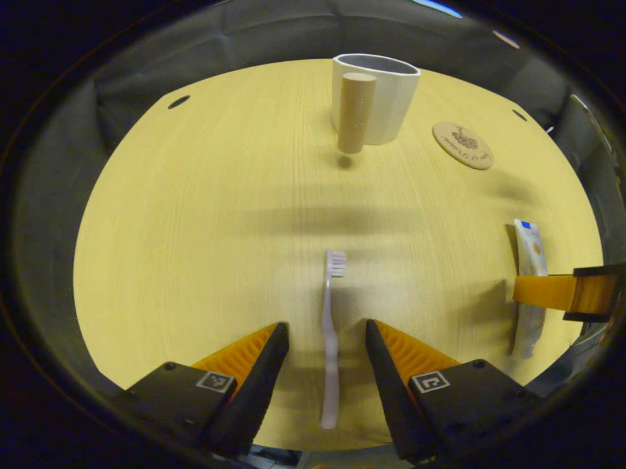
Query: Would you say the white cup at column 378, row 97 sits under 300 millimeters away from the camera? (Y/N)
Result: Y
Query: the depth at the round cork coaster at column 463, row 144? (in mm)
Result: 184 millimeters, roughly.
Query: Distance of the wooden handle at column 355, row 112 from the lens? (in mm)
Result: Around 118 millimeters.
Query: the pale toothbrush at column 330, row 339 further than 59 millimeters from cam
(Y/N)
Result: Y
